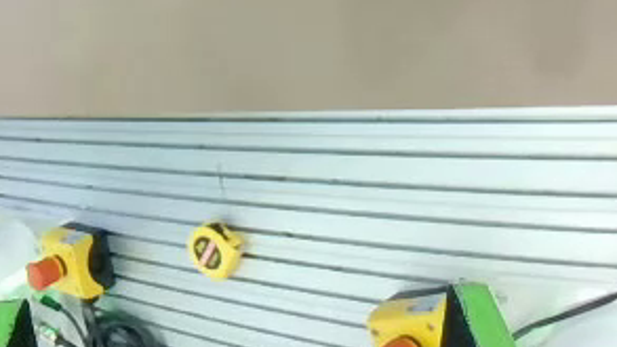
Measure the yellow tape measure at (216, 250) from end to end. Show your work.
Actual size ~ 5.9 cm
Endpoints: (196, 230), (235, 269)
Size in the image = sqrt((235 - 196)**2 + (269 - 230)**2) = 55 px
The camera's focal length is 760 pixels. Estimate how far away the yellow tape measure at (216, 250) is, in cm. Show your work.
Distance from the camera = focal length * actual size / size in the image = 760 * 5.9 / 55 = 81.5 cm
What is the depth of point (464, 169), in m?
0.616
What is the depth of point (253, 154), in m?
0.764
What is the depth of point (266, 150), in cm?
75.2
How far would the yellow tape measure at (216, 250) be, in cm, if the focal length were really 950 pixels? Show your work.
Distance from the camera = focal length * actual size / size in the image = 950 * 5.9 / 55 = 101.9 cm
